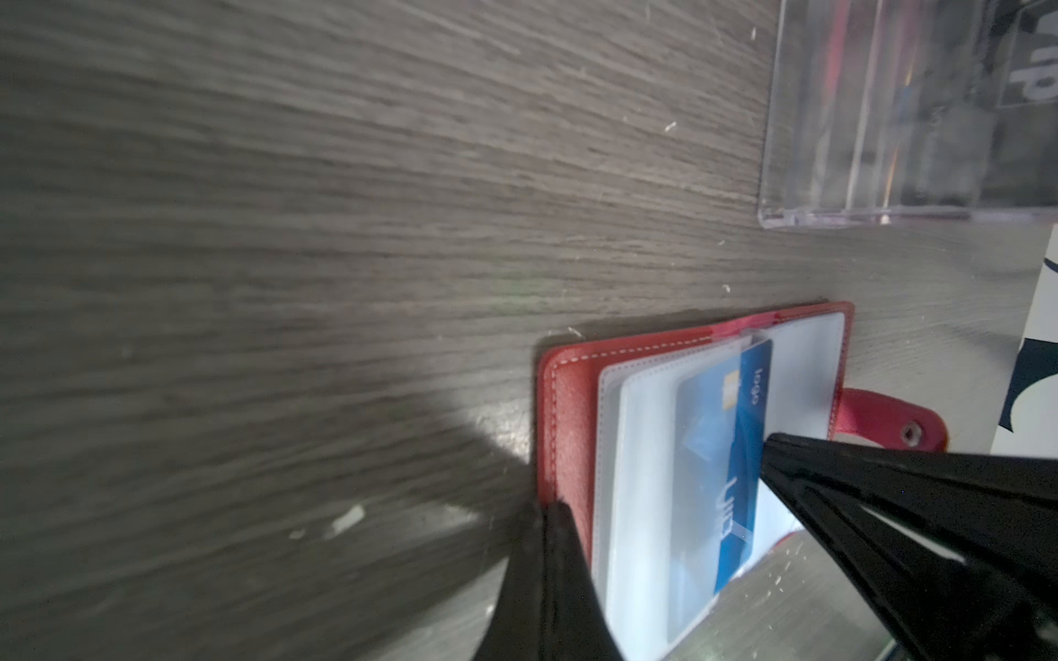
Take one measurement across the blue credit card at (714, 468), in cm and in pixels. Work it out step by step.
Physical span ≈ 9.0 cm
Edges: (701, 611), (725, 360)
Apparent span = sqrt((725 - 701)^2 + (611 - 360)^2) = 252 px
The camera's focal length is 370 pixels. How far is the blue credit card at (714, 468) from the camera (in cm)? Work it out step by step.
Distance = focal length * physical span / apparent span = 370 * 9.0 / 252 = 13.2 cm
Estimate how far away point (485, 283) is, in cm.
7.9
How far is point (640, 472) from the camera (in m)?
0.11
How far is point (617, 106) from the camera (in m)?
0.09
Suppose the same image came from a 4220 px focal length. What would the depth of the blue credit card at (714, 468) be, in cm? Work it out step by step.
Distance = focal length * physical span / apparent span = 4220 * 9.0 / 252 = 150.7 cm
